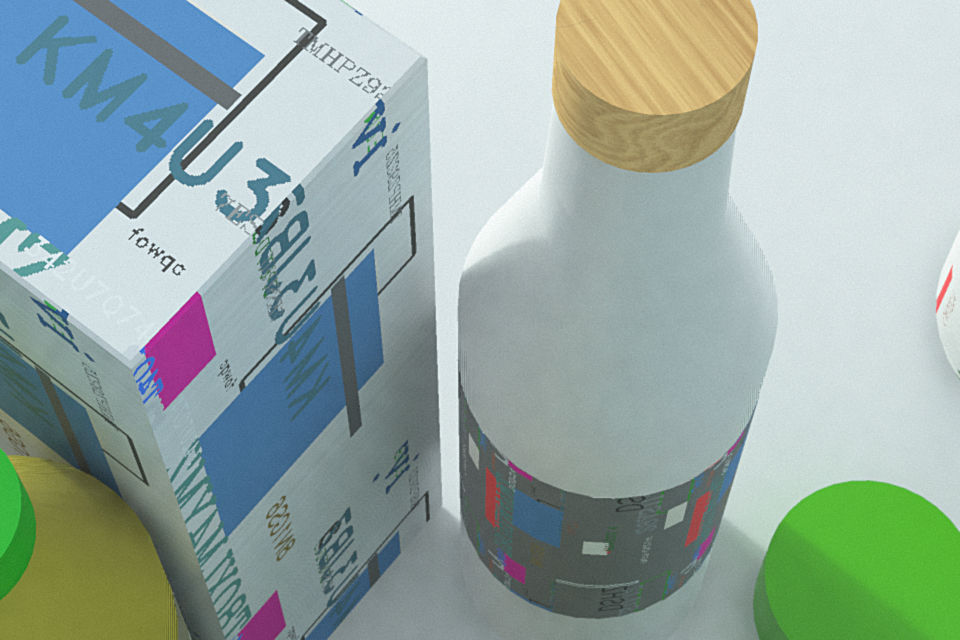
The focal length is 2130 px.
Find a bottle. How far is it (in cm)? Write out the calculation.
Position in the image: (614, 333)
Opposite edges: (458, 319), (777, 319)
Size in pixels = 777 - 458 = 319 px
Real size ≈ 5.9 cm
Distance = focal length * real size / size in pixels = 2130 * 5.9 / 319 = 39.4 cm
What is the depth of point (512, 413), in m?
0.389
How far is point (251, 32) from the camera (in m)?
0.346
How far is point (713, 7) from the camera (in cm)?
31.7
